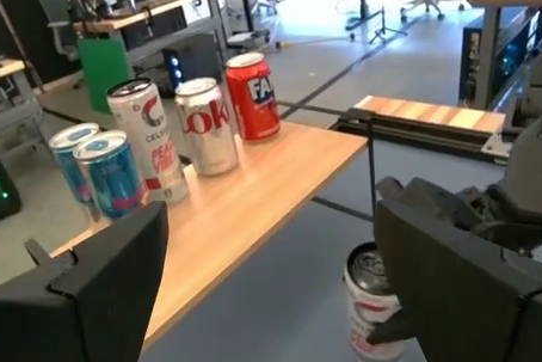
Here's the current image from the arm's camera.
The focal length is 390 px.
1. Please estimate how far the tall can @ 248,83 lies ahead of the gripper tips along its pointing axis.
406 millimetres
